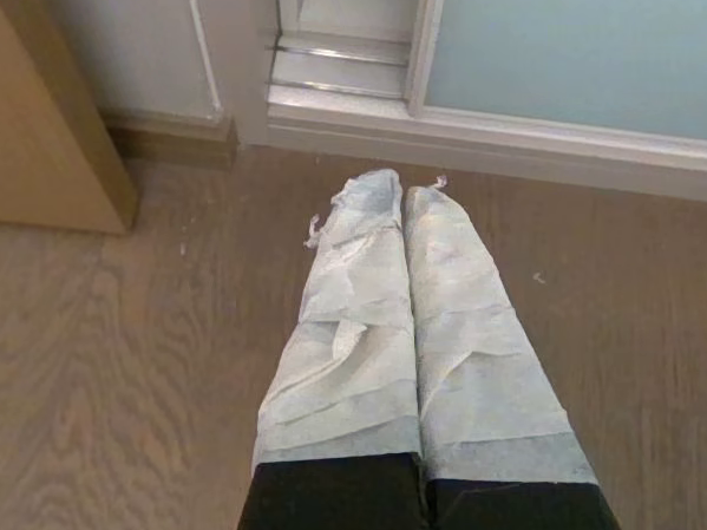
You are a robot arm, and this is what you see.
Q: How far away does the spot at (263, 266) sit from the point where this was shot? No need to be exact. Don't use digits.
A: Seventy-eight centimetres.
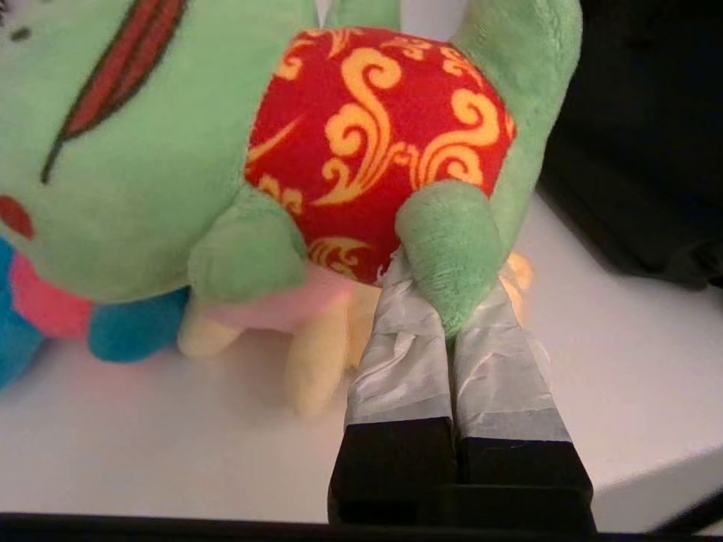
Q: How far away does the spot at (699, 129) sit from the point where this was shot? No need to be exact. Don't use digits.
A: Thirty-nine centimetres.
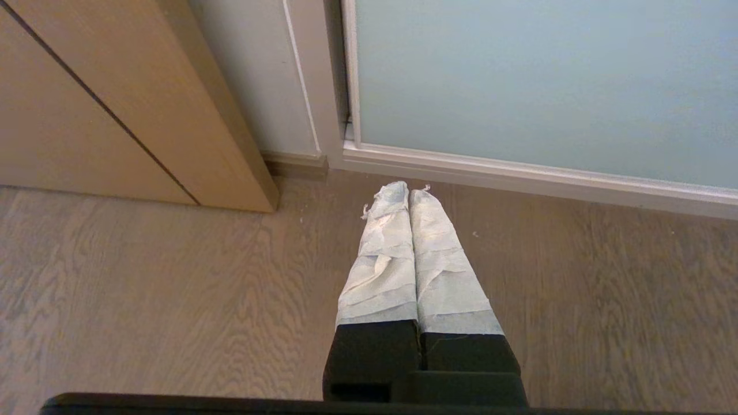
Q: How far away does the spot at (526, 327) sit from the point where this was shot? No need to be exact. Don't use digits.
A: Seventy-one centimetres.
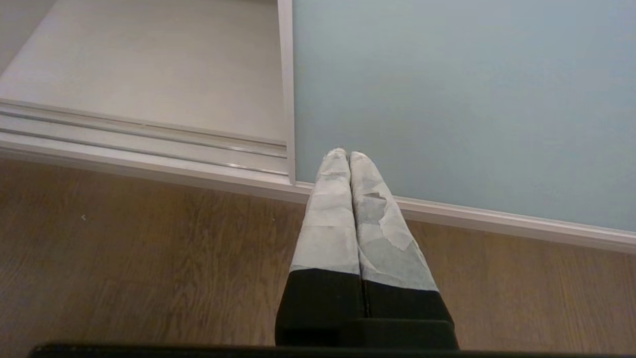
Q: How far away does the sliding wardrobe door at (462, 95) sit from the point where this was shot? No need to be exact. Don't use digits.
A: Thirty-nine centimetres.
